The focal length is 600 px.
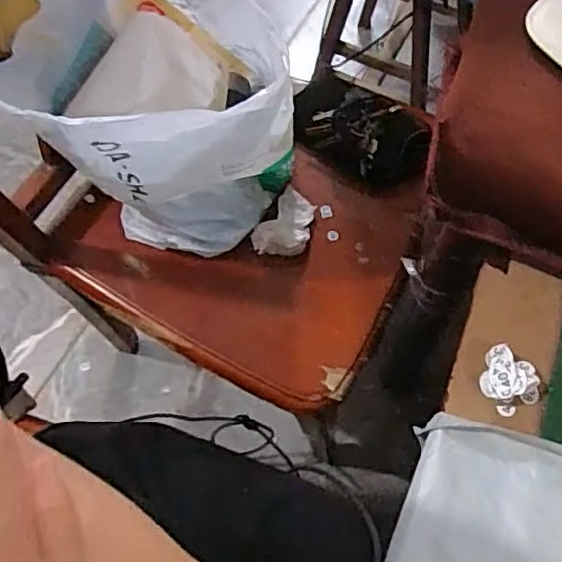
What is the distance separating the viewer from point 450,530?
1.317 feet

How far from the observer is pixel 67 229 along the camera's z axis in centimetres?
75.9

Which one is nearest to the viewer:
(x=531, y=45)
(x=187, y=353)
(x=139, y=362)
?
(x=531, y=45)

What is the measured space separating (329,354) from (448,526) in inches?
13.11

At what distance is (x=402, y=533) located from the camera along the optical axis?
1.338ft

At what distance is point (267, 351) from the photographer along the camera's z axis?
0.754 metres

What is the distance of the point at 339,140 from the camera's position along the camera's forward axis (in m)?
0.758

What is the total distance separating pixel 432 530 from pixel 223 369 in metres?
0.345

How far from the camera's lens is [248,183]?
714 mm

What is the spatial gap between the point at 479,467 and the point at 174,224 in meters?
0.424

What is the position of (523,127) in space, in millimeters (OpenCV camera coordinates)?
(176, -111, 404)

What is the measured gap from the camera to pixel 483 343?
0.444m

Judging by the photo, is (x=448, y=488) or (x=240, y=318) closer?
(x=448, y=488)

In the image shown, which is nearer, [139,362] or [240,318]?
[240,318]

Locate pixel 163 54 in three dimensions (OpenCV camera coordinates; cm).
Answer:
(-13.0, -25.8, 67.6)

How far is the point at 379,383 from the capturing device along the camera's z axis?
108.2 cm

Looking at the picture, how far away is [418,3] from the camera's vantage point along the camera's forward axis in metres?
0.880

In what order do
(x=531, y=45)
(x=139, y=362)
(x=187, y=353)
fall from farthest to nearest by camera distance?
(x=139, y=362) → (x=187, y=353) → (x=531, y=45)

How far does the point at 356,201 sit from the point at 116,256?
29.7cm

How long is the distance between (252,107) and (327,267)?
263mm

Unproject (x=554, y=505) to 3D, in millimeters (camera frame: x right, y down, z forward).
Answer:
(178, 143, 392)

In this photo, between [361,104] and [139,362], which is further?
[139,362]

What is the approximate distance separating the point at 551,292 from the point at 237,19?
396 millimetres
